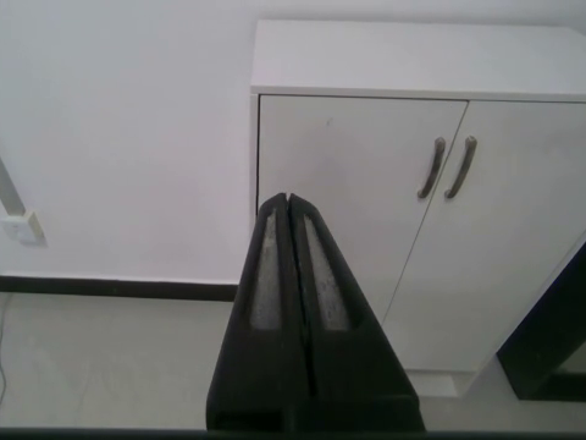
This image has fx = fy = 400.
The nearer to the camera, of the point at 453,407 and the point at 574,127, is the point at 574,127.
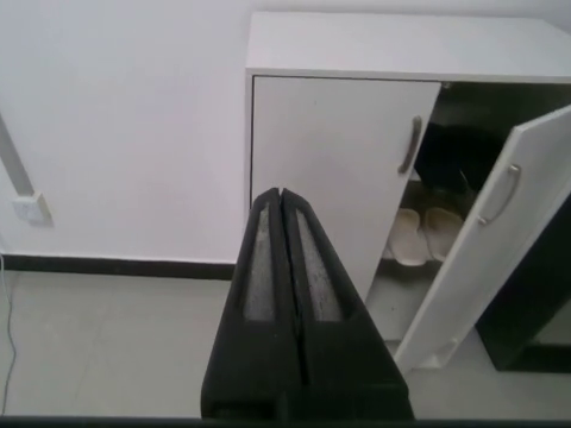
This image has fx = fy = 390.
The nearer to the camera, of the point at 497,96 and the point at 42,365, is the point at 497,96.
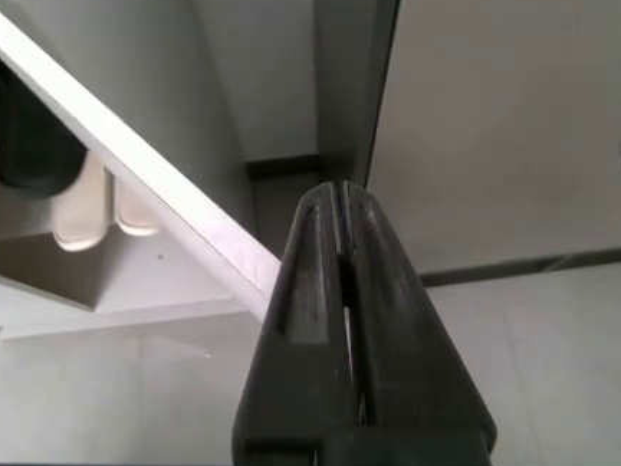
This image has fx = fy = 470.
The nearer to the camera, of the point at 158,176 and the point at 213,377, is the point at 158,176.
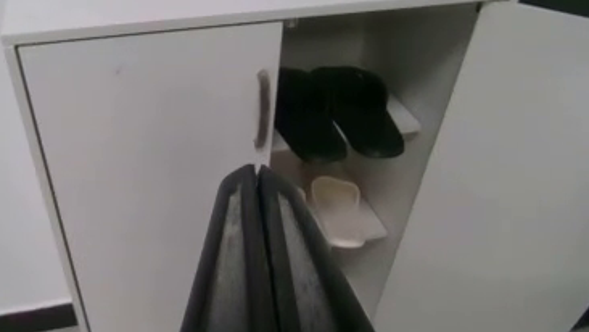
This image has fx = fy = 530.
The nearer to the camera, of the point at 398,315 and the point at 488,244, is the point at 488,244.
